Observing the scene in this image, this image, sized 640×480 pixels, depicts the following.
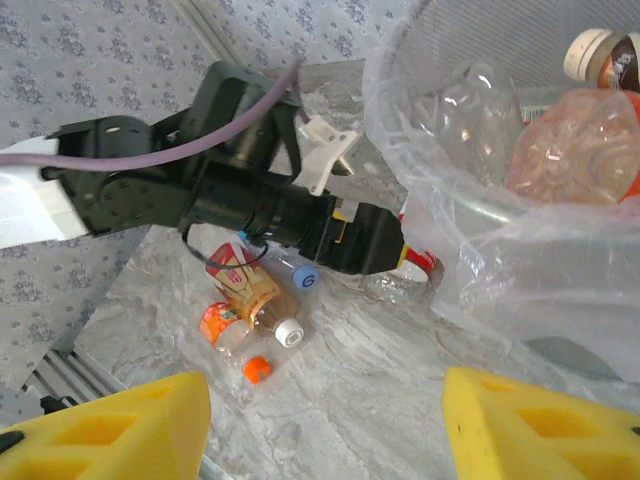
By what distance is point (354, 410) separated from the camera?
41.9 cm

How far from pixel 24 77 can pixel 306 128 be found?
56.3 cm

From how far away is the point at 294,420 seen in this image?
445 mm

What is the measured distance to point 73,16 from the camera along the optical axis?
67.0 cm

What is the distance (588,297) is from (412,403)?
30.0 centimetres

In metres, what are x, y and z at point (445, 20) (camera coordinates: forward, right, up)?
(0.261, 0.084, 0.149)

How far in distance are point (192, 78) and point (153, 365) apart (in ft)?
2.029

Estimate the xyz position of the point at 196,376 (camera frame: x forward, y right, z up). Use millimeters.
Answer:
(87, -28, -31)

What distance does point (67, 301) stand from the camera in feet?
2.463

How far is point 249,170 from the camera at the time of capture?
29.9cm

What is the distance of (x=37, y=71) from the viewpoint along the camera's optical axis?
64.6cm

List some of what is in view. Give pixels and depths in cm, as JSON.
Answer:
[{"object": "orange-labelled bottle", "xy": [215, 325], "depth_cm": 49.8}, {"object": "white cap", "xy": [289, 333], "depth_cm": 45.5}, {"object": "translucent lined bin", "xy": [450, 215], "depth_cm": 14.7}, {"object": "loose orange cap", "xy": [257, 369], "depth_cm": 47.0}, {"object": "blue cap", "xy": [303, 279], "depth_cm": 49.1}]

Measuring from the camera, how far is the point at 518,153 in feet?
0.570

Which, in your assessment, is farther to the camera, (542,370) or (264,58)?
(264,58)

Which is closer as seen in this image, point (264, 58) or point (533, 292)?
point (533, 292)

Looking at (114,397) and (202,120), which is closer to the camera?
(114,397)

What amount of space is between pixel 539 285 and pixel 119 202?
250 mm

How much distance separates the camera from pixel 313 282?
0.505m
